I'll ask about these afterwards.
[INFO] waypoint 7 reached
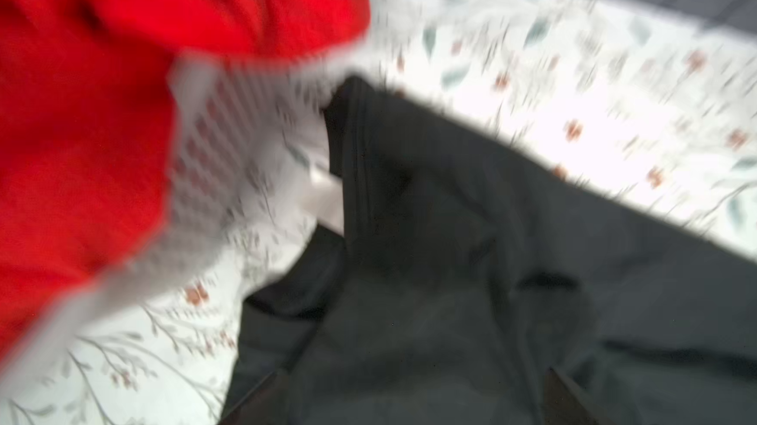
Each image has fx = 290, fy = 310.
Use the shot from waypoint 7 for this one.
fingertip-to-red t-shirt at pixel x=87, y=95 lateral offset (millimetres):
left 86
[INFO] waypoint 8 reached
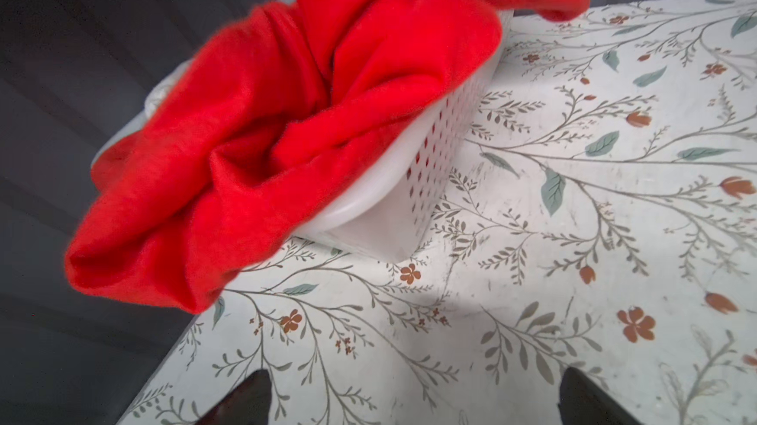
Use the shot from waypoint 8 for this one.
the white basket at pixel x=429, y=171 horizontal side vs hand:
right
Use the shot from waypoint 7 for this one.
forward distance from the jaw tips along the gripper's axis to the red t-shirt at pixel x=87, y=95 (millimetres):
23
